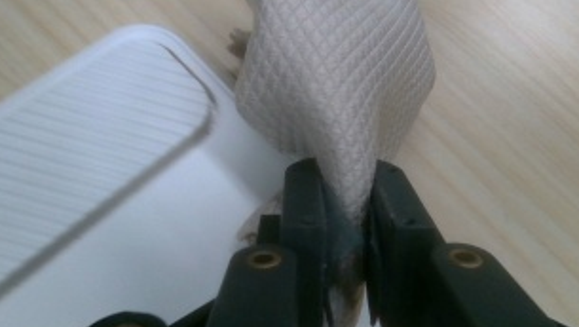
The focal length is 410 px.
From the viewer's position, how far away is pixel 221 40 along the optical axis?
15.7 centimetres

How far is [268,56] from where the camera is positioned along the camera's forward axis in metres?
0.087

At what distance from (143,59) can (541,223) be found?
0.146 metres

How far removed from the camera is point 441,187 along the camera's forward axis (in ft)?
0.476

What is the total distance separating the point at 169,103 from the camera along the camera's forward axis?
12.2 centimetres

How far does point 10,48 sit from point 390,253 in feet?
0.487

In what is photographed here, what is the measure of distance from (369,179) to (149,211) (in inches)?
2.48

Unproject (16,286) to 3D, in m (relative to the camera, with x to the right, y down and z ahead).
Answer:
(-0.069, 0.031, 0.105)

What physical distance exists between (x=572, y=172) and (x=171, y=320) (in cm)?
15.1

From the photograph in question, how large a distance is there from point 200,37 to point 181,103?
0.045 meters

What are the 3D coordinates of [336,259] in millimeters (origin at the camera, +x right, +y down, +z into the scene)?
(10, 20, 86)

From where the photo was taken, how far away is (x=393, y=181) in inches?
3.44

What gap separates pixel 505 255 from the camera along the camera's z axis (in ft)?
0.455

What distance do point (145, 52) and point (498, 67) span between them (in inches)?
5.37

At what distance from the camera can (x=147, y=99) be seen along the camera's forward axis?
122mm

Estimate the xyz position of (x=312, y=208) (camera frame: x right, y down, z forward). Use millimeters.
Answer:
(4, 8, 78)

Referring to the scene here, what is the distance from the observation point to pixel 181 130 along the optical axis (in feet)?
0.394

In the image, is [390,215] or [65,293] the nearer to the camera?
[390,215]

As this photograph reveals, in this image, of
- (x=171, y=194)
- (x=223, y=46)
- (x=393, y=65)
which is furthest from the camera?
(x=223, y=46)

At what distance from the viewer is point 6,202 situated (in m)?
0.108

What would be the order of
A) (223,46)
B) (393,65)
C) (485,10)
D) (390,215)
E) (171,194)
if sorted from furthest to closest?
(485,10) > (223,46) > (171,194) > (393,65) > (390,215)

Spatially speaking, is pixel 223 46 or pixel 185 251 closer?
pixel 185 251
